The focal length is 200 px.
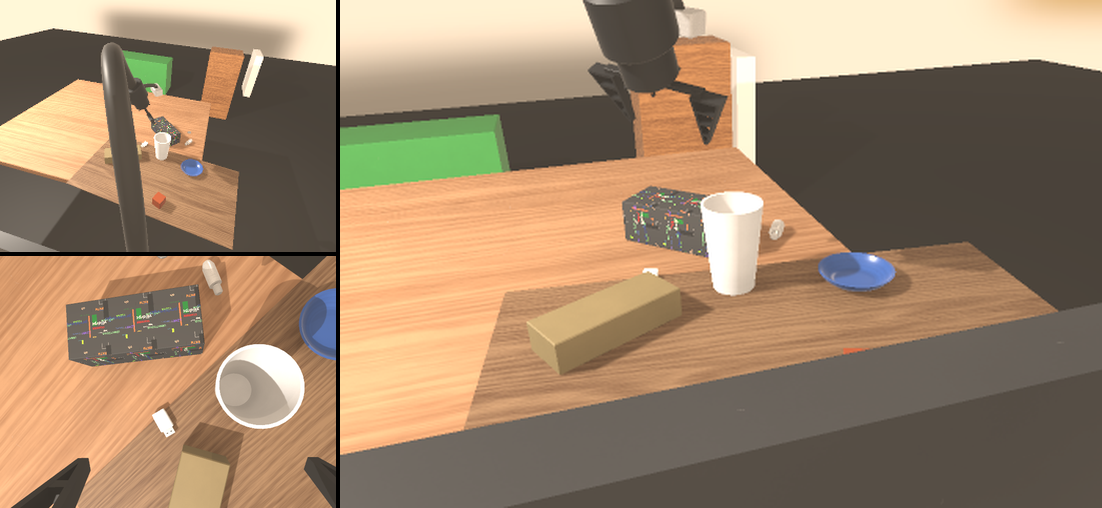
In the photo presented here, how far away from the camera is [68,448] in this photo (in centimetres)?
30.1

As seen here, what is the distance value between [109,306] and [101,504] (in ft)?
0.88

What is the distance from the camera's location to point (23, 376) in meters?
0.32

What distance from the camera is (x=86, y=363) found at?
27.7cm

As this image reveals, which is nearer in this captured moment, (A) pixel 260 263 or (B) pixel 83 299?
(A) pixel 260 263

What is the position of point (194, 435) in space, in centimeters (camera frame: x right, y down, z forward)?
(3.7, 7.4, 27.8)

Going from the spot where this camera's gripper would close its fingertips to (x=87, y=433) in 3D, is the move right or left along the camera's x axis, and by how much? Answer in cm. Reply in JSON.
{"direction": "left", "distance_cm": 13.3}

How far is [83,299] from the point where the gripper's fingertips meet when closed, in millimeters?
315

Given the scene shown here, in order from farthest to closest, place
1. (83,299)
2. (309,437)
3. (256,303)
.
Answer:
(83,299)
(256,303)
(309,437)

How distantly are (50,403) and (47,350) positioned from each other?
0.08 metres

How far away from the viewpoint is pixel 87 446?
11.72 inches

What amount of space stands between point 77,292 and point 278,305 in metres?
0.30

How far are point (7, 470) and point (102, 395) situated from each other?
0.618 feet

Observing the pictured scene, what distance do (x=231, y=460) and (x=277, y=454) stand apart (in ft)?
0.19

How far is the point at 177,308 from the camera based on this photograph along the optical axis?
0.23 m

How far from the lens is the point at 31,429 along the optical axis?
0.31 metres

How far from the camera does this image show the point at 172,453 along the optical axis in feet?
0.92

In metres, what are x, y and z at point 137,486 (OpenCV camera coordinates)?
(-0.042, 0.145, 0.282)

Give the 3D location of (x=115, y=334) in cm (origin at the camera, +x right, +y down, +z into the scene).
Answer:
(-6.2, -5.7, 24.1)

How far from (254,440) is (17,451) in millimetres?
350

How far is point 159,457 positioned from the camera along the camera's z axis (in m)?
0.28

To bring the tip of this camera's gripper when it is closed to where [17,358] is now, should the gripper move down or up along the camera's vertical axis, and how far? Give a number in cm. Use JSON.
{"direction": "up", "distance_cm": 7.4}

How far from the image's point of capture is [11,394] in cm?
31.9

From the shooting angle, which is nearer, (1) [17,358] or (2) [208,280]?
(2) [208,280]

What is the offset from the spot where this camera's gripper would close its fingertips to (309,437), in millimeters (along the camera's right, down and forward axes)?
(169, 36, 170)

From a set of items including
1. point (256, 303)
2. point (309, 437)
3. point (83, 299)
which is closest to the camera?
point (309, 437)
